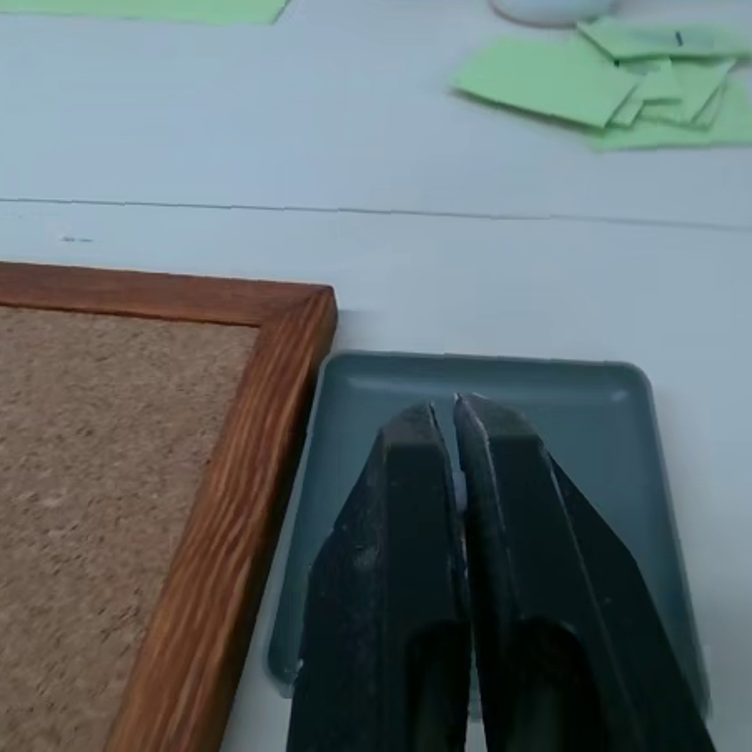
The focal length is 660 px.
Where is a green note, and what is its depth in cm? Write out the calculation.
Location: (544, 77)
Opposite edges: (477, 55), (629, 93)
Span in the image = √((629 - 477)² + (93 - 55)²) = 157 px
Actual span ≈ 7.7 cm
Depth = focal length · actual span / span in the image = 660 · 7.7 / 157 = 32.4 cm
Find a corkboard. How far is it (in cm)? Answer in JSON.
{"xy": [79, 465], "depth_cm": 16.9}
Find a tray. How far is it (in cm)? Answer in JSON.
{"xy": [593, 410], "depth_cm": 18.8}
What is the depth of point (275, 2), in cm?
38.0
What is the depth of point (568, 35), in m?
0.35
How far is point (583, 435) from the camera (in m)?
0.18
